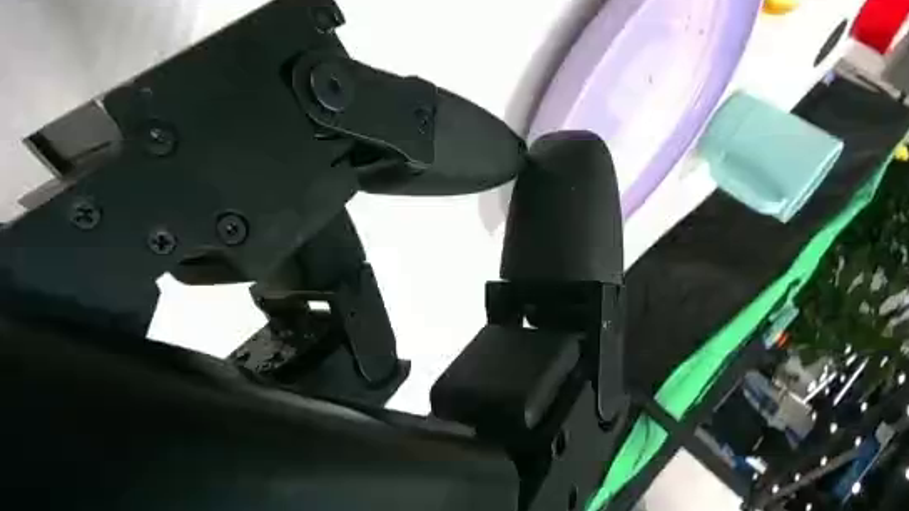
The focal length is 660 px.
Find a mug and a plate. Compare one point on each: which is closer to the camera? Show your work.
Mug: at (766, 151), depth ≈ 51.1 cm
Plate: at (649, 59), depth ≈ 35.4 cm
Depths: 35.4 < 51.1
Answer: plate
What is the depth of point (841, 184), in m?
1.03
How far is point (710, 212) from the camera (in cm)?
103.3
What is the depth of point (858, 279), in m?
4.18
